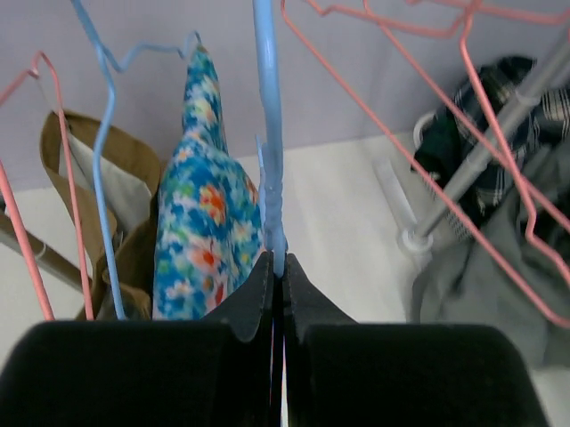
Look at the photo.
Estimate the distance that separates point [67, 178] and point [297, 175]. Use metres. Straight-line distance, point [67, 178] to point [297, 175]: 0.441 metres.
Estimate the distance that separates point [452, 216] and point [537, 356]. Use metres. Straight-line distance, point [452, 216] to point [537, 356]: 0.240 metres.
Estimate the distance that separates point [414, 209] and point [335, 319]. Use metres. Straight-line distance, point [414, 209] to point [335, 319]: 0.632 metres.
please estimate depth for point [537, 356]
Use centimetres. Measured from the camera, point [537, 356] is 50.6 centimetres away.
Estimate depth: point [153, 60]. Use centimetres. Along the camera's viewing axis, point [153, 60] is 48.5 centimetres out.
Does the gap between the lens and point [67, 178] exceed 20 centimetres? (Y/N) Y
